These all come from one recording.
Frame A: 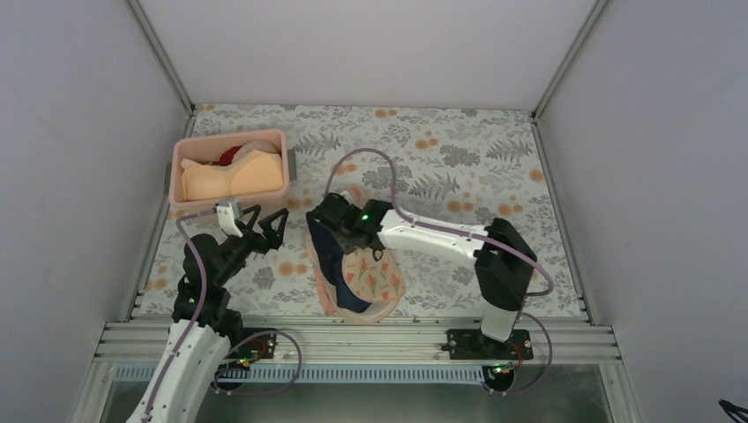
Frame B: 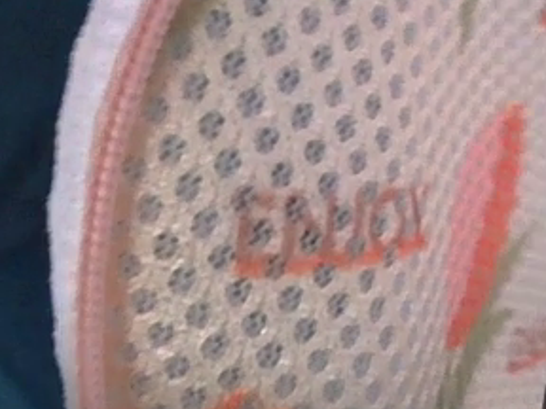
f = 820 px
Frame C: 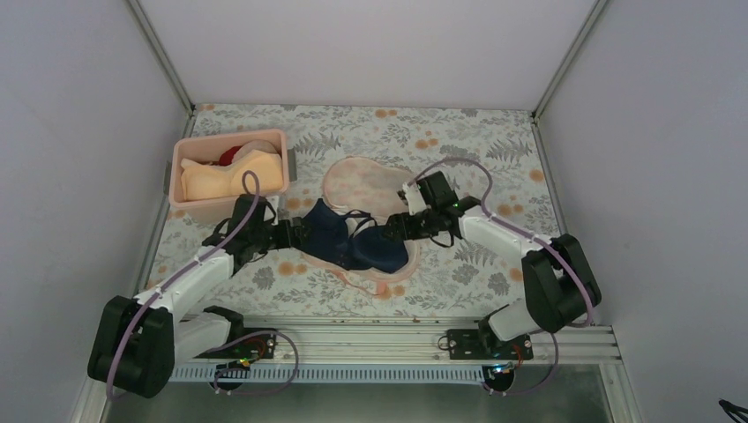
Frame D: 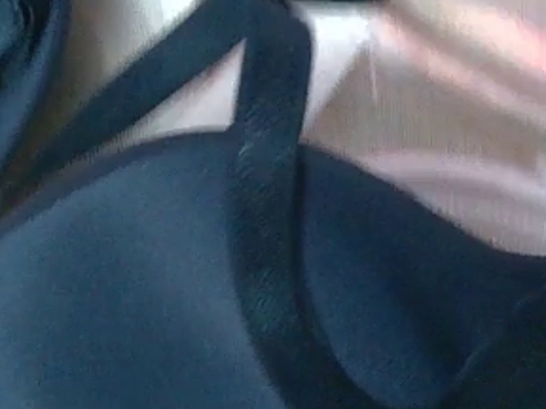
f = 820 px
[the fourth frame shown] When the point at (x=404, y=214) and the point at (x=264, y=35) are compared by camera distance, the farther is the point at (x=264, y=35).
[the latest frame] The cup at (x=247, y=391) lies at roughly 15.3 centimetres from the camera.
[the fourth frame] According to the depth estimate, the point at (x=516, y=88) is 16.5 centimetres from the camera.
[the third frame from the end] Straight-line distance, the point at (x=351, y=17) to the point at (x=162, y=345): 3.9 centimetres.
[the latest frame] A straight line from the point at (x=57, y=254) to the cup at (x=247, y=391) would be 5.0 centimetres long.
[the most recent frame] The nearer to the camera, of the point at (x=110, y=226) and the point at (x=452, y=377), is the point at (x=452, y=377).
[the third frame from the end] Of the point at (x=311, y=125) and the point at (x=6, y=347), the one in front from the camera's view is the point at (x=311, y=125).
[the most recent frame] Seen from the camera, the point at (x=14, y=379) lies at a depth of 17.5 centimetres.
